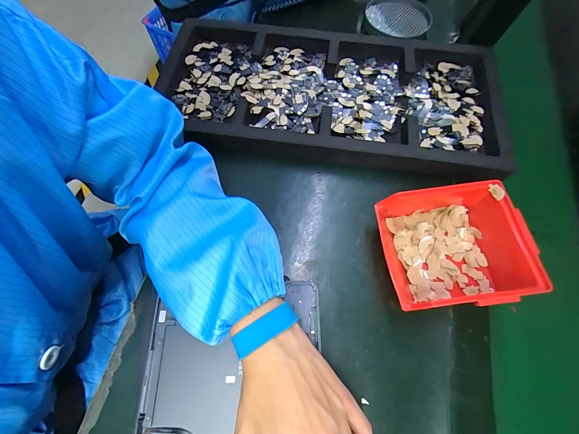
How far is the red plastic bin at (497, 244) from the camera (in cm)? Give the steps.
Edges: (384, 258), (533, 236)
Real span ≈ 16.6 cm
Apparent span = √((533 − 384)² + (258 − 236)²) = 151 px
Focal length ≈ 270 px
Depth = focal length × real span / apparent span = 270 × 16.6 / 151 = 29.7 cm
